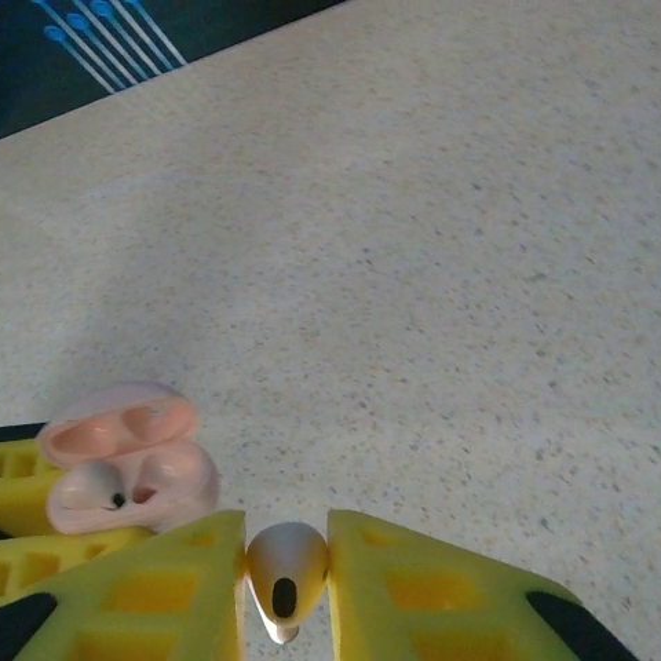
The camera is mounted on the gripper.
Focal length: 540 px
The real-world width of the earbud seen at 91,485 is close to 0.7 inches.
